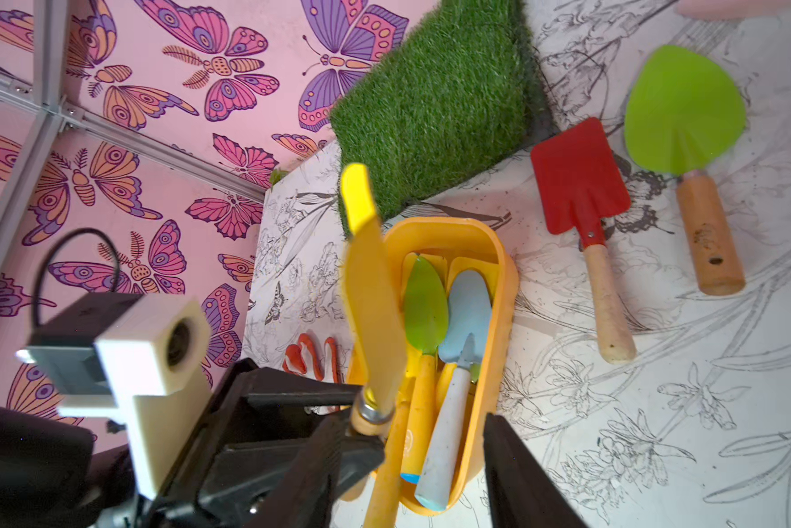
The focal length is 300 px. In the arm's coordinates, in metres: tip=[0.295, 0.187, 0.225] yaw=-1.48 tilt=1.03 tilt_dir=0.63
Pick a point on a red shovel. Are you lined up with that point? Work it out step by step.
Red shovel: at (581, 186)
Going straight down, the gripper lands at: (581, 405)
Gap right in the picture ≈ 0.034 m
Gap up in the picture ≈ 0.174 m
Picture right, in the arm's axes = (cos(yaw), sin(yaw)) = (cos(-1.48), sin(-1.48)) = (0.091, -0.996)
Picture up, in the arm's axes = (-sin(yaw), cos(yaw)) = (0.996, 0.091)
Move = gap right × picture right + gap up × picture up = 0.034 × (0.091, -0.996) + 0.174 × (0.996, 0.091) = (0.176, -0.018) m
New position = tip + move = (0.295, 0.187) + (0.176, -0.018) = (0.471, 0.169) m
Length of the move = √(0.176² + (-0.018)²) = 0.177 m
Lined up (within 0.02 m)? 0.177 ≥ 0.02, so no
